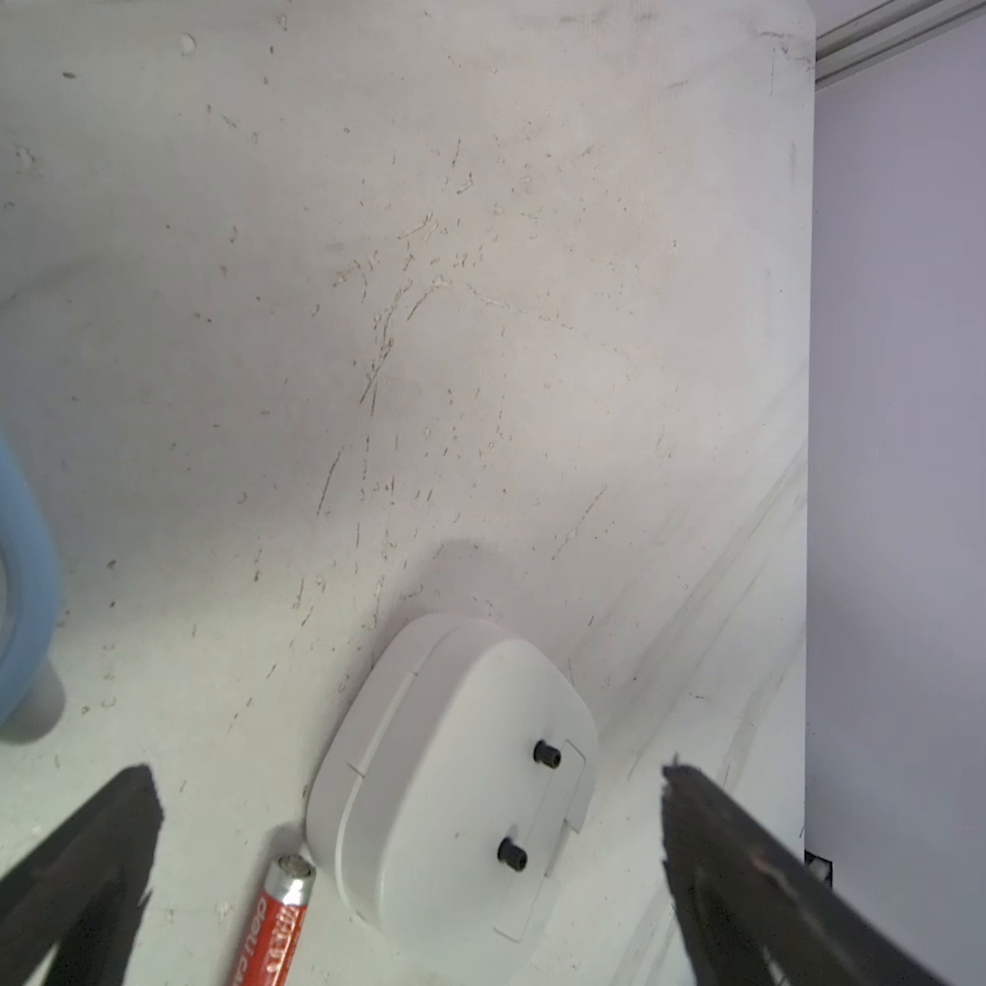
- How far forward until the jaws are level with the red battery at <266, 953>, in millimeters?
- about 20mm
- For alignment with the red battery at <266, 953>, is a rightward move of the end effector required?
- no
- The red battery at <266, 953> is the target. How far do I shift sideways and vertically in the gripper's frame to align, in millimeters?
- left 41mm and down 90mm
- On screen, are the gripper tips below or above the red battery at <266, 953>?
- above
